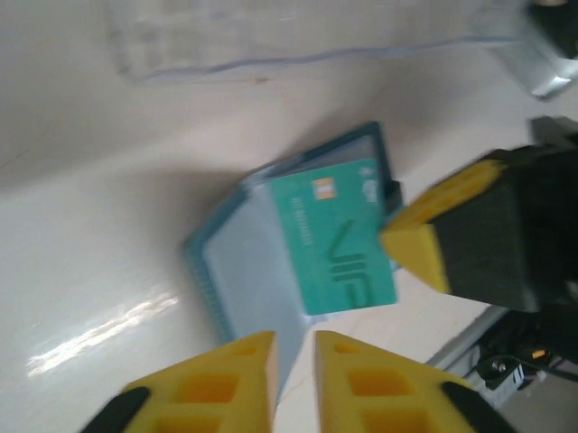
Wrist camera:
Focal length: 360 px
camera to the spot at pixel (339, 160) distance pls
20.1 centimeters.

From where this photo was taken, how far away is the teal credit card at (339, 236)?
18.7 centimeters.

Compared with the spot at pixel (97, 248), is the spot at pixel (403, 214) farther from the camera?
Yes.

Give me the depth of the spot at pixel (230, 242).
15.1 centimeters.

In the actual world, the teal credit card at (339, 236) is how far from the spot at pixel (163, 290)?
9.1 centimeters.

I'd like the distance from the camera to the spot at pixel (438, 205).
15.9 centimeters.

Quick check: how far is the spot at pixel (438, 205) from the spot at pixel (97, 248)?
15.1 centimeters.

